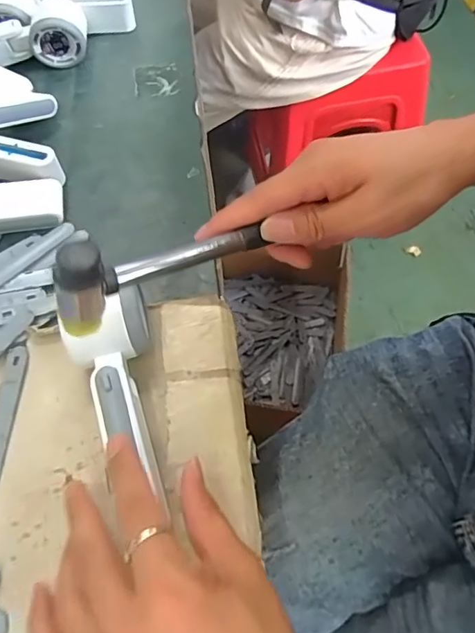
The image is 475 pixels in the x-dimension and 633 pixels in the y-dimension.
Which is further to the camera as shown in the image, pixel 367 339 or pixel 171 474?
pixel 367 339

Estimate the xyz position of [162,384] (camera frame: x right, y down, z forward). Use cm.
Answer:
(-5.3, 4.4, 38.5)

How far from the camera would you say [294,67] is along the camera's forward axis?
0.781 meters

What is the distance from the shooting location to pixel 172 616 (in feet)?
0.798

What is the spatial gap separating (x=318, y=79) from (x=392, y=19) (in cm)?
14.7

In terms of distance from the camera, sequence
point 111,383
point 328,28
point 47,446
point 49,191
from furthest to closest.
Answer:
point 328,28 → point 49,191 → point 47,446 → point 111,383

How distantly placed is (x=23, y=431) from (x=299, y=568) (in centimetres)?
22.5

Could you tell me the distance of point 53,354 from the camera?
1.295 feet

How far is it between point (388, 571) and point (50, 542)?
256 millimetres

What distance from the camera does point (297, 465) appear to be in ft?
1.490

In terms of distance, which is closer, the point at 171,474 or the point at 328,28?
the point at 171,474

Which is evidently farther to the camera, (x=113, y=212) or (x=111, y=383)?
(x=113, y=212)

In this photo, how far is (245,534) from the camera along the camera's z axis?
0.350 metres

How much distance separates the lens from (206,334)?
39.8 centimetres

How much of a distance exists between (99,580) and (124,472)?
0.046m

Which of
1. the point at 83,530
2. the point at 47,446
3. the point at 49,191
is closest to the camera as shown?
the point at 83,530

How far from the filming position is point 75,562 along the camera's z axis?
0.940 ft

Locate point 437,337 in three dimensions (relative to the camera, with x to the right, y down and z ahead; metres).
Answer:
(0.192, 0.015, 0.509)

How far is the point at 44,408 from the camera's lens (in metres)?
0.382

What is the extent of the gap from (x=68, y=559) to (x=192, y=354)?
0.482 feet

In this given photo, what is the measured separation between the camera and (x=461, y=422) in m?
0.458

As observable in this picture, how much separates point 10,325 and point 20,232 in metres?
0.089

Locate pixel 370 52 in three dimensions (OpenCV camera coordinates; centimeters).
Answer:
(22.1, -43.6, 78.4)
